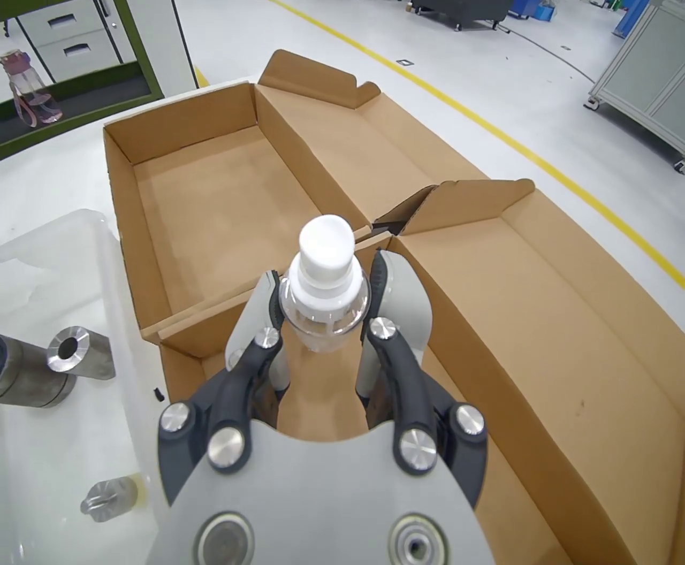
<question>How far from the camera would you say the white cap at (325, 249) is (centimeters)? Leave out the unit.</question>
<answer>8.2</answer>
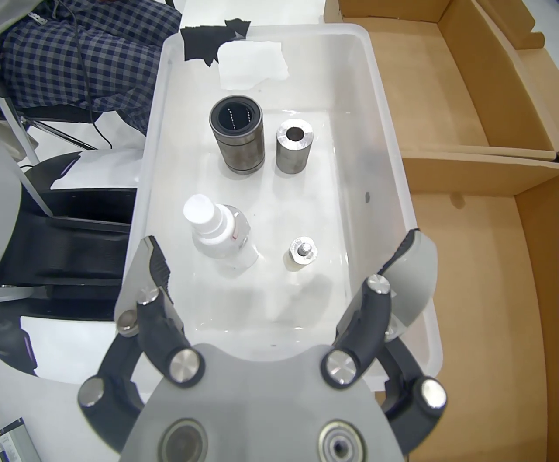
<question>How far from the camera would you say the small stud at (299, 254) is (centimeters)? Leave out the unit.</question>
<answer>18.7</answer>
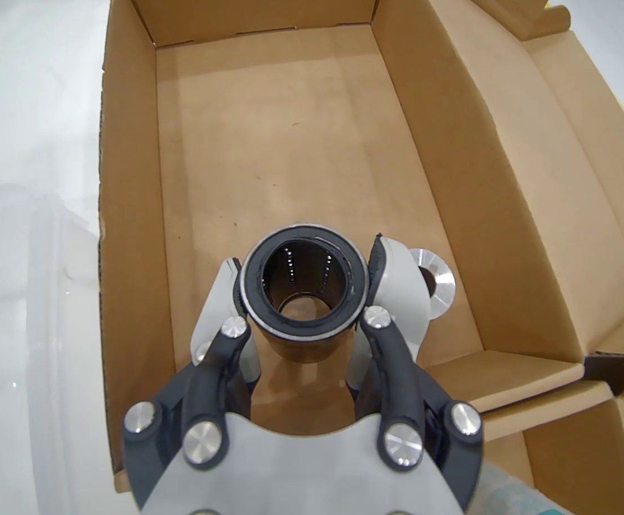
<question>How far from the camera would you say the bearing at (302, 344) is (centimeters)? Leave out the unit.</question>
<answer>9.9</answer>
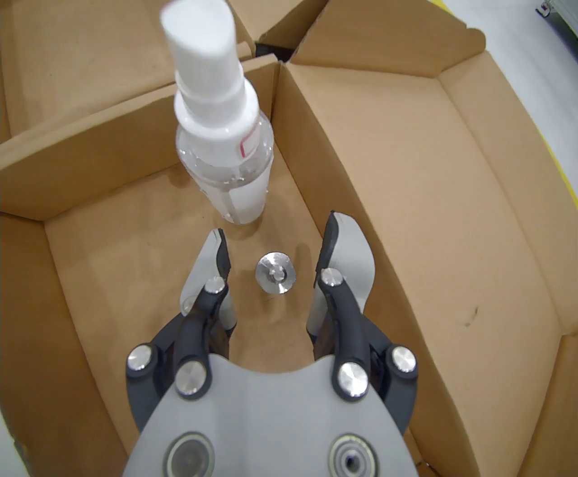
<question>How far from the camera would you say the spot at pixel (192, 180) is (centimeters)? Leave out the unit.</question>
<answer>18.3</answer>
